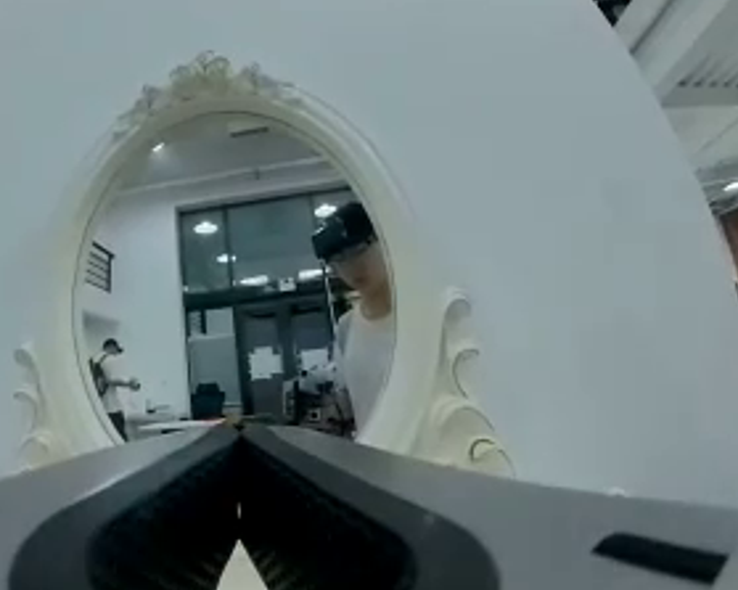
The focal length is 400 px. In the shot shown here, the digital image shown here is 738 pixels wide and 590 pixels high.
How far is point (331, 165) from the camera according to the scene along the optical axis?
579 mm

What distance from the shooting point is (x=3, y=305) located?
1.461 ft

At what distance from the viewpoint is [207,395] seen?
526 millimetres

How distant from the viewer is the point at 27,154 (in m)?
0.49

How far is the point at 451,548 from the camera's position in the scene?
0.07 meters

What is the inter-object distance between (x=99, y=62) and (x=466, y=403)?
835 mm

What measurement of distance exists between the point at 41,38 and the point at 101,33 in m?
0.17

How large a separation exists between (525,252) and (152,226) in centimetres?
55.4

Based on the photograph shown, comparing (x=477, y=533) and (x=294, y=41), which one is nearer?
(x=477, y=533)

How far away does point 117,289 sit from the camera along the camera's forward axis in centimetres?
51.3

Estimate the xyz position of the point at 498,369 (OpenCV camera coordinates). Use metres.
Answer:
(0.169, 0.097, 0.548)

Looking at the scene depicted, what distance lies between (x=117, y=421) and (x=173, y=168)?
1.300 ft

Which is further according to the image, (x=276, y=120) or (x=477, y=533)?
(x=276, y=120)

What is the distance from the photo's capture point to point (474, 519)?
74mm

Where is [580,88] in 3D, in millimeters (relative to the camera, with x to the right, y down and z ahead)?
(416, -358, 695)

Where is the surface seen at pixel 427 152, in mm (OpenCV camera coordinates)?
(95, -212, 601)

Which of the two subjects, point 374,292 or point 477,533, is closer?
point 477,533

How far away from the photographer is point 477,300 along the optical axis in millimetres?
561

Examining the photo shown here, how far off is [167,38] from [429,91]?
1.616ft

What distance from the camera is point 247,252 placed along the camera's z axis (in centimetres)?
56.0

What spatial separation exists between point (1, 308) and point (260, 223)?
17.23 inches
